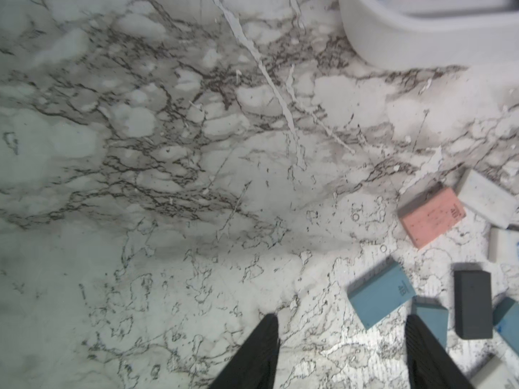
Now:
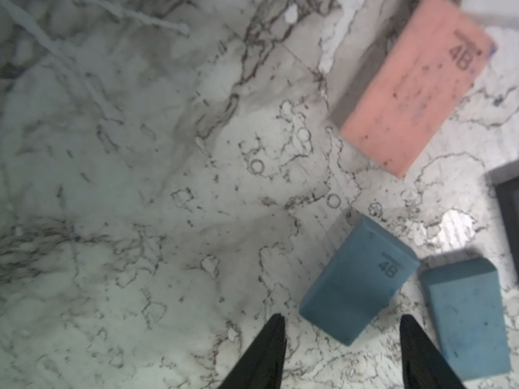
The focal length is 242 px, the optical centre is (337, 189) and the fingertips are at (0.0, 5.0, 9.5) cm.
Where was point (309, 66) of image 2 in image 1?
[395, 188]
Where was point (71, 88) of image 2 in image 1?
[289, 146]
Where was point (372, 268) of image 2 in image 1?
[395, 287]
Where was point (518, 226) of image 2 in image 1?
[460, 291]
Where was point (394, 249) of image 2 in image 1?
[406, 282]
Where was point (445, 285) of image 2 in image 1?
[424, 310]
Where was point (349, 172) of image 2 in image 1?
[395, 238]
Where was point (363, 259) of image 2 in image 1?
[391, 281]
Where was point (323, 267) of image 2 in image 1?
[365, 280]
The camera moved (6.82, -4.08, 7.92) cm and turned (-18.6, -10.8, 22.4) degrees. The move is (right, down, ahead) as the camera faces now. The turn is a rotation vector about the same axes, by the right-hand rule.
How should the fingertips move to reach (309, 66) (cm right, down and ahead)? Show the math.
Same point in image 1: (395, 188)
Lens distortion: small
Corrected for the turn = (395, 188) rotated by (18.6, 10.8, -22.4) degrees = (430, 70)
Parallax in x = 430 - 309 = 121 px
Pixels from centre = 430 - 337 = 93 px
Depth = (focal length * move right - pixels from centre * move ahead) / parallax = (242 * 6.82 - 93 * 7.92) / 121 = (1650.44 - 736.56) / 121 = 913.88 / 121 = 7.6 cm
Right of the camera: about -0.9 cm
Down from the camera: about -3.6 cm
Offset = (right, down, depth) - fingertips = (-0.9, -3.6, 7.6) - (0.0, 5.0, 9.5) = (-0.9, -8.6, -1.9) cm
Is that point where the fingertips would close? no
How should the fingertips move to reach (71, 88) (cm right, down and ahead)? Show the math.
Same point in image 1: (289, 146)
Lens distortion: small
Corrected for the turn = (289, 146) rotated by (18.6, 10.8, -22.4) degrees = (302, 77)
Parallax in x = 302 - 71 = 231 px
Pixels from centre = 302 - 337 = -35 px
Depth = (focal length * move right - pixels from centre * move ahead) / parallax = (242 * 6.82 - (-35) * 7.92) / 231 = (1650.44 - (-277.2)) / 231 = 1927.64 / 231 = 8.3 cm
Right of the camera: about -9.1 cm
Down from the camera: about -3.3 cm
Offset = (right, down, depth) - fingertips = (-9.1, -3.3, 8.3) - (0.0, 5.0, 9.5) = (-9.1, -8.3, -1.2) cm
Is that point where the fingertips would close? no
